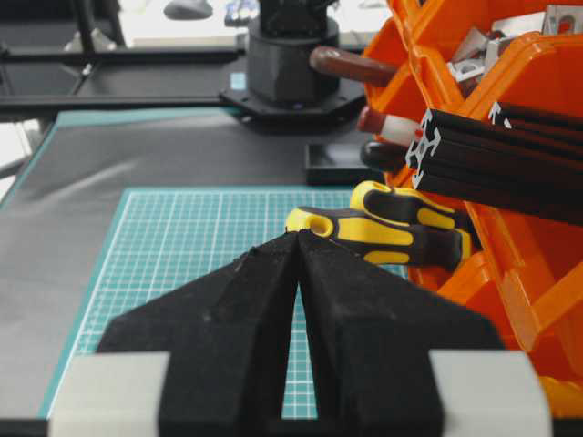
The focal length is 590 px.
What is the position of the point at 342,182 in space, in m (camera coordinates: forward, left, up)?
(0.561, -0.052, 0.043)

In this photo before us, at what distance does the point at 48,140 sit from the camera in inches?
25.45

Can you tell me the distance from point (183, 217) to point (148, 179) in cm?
7.7

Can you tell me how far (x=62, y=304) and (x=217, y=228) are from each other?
140 millimetres

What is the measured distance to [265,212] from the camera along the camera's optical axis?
1.735 feet

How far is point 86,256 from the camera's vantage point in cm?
49.3

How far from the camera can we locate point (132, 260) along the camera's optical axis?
0.484 m

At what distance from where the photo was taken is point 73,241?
50.9 centimetres

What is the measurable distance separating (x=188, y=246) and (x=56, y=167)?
0.652 feet

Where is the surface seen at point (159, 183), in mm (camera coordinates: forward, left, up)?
(573, 124, 43)

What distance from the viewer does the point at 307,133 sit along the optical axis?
0.641 metres

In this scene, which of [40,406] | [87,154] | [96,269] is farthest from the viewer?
[87,154]

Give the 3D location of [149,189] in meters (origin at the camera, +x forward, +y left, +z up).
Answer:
(0.563, 0.132, 0.036)

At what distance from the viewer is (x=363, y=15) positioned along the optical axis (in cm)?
93.2

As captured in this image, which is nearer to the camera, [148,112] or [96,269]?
[96,269]

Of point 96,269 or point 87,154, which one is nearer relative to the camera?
point 96,269

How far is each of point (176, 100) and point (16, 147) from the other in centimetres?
18.3

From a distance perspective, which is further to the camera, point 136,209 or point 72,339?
point 136,209

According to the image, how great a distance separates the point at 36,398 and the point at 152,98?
412mm

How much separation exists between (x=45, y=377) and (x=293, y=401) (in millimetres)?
168

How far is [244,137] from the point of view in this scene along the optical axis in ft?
2.089

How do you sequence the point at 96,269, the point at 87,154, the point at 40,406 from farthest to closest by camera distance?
the point at 87,154
the point at 96,269
the point at 40,406

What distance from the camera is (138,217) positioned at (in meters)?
0.529
